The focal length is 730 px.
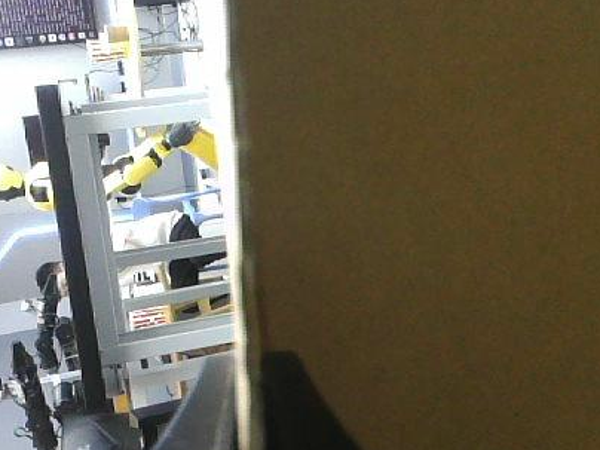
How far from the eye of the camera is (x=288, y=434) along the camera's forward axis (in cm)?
9.0

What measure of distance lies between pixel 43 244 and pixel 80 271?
3.91 meters

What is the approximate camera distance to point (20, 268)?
17.388 feet

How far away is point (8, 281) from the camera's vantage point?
17.419 feet

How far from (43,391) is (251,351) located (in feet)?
6.15

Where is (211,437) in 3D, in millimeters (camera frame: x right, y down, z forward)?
(-11, 26, 89)

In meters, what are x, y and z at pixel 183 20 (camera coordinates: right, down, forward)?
(-0.644, -1.134, 4.012)

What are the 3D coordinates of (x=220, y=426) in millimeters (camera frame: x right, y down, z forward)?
(-10, 25, 91)

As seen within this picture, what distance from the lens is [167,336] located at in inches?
69.85

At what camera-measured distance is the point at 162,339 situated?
1.77 m

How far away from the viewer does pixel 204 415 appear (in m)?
0.10

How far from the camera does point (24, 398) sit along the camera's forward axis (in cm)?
166.7

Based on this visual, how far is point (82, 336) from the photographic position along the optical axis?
64.85 inches

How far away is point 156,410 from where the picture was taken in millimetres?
1450
